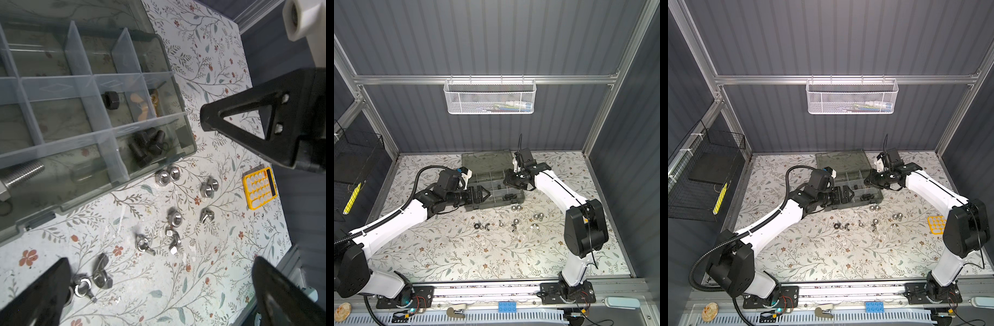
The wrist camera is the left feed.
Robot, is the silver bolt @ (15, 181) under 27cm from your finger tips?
yep
